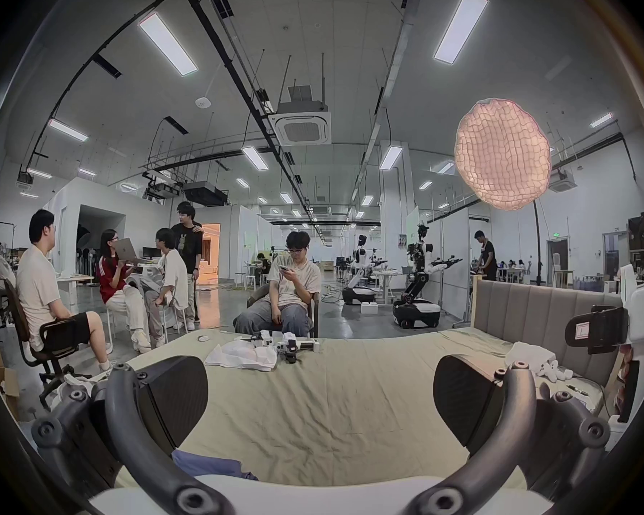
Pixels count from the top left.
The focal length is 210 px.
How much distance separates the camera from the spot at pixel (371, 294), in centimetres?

approximately 418 cm

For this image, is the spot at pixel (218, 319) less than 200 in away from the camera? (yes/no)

yes

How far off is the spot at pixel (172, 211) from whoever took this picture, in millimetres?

approximately 6371 mm

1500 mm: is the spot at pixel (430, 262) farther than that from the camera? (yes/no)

yes

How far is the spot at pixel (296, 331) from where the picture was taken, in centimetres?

approximately 133 cm

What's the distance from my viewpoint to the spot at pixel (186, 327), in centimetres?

approximately 202 cm

